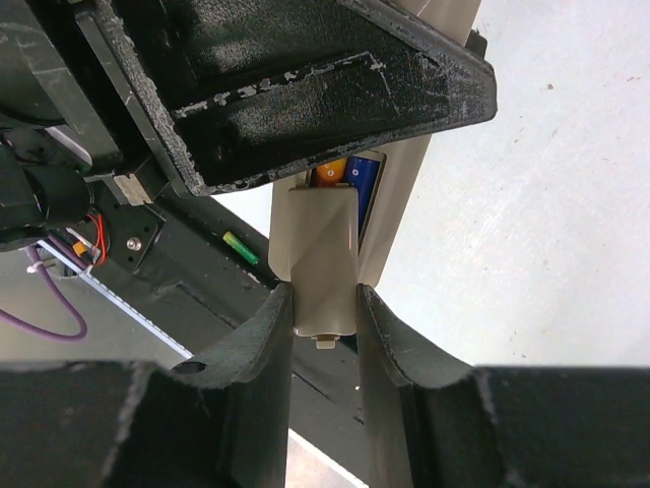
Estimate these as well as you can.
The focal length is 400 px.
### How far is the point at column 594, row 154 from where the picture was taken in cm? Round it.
32

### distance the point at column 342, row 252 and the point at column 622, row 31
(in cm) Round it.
32

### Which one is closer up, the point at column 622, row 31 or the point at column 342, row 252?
point at column 342, row 252

